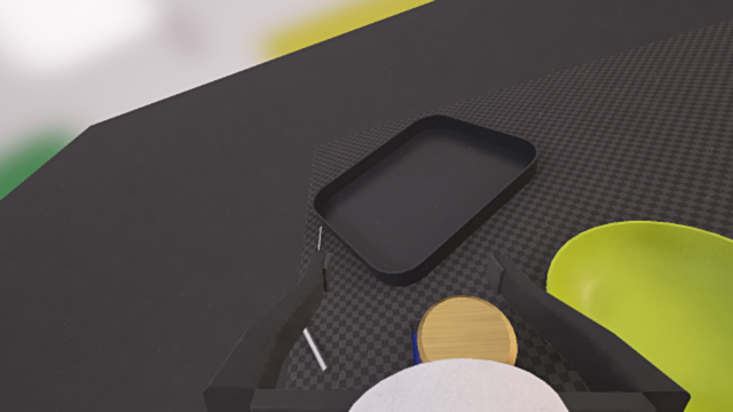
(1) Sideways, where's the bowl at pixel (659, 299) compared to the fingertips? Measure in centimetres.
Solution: Best guess: 25.5 cm to the right.
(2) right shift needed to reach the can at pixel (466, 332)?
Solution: Yes.
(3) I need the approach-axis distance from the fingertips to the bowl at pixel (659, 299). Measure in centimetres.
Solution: 9.3 cm forward.
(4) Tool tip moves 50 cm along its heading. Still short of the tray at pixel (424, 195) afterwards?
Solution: No.
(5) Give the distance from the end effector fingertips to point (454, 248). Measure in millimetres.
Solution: About 246 mm.
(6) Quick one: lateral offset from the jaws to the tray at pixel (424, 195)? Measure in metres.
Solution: Roughly 0.067 m to the right.
